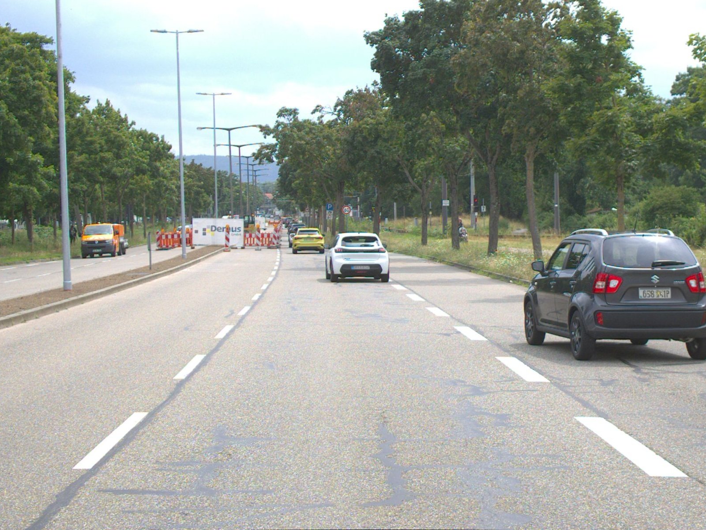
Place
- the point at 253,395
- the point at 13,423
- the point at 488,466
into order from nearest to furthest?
the point at 488,466 < the point at 13,423 < the point at 253,395

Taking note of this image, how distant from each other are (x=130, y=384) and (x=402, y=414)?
11.7 feet

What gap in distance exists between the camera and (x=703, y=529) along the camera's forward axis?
8.13 meters

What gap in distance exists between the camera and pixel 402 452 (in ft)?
35.0

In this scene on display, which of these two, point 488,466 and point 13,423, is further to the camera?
point 13,423

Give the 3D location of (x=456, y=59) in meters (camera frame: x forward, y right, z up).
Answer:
(57.60, 3.92, 7.78)

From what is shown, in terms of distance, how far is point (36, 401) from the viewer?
45.4 ft

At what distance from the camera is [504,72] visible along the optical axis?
184ft

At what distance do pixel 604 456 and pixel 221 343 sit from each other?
10484 mm

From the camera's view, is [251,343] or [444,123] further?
[444,123]

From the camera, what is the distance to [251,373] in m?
16.4

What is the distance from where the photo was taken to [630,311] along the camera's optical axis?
678 inches

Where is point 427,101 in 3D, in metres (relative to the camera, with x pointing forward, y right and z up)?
(59.53, 2.94, 6.40)

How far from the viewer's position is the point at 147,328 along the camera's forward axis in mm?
23507

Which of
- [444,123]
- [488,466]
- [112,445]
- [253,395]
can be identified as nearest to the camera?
[488,466]

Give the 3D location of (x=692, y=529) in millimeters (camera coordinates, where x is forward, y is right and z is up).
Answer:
(8072, 1816, -1403)

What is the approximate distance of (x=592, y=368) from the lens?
1734 cm

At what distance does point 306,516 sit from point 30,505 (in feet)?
5.24

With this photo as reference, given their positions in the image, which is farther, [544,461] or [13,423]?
[13,423]

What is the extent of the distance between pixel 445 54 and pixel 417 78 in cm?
193

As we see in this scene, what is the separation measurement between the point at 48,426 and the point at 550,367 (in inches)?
279

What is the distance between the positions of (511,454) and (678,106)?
26811 millimetres

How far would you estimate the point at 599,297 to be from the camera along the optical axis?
681 inches
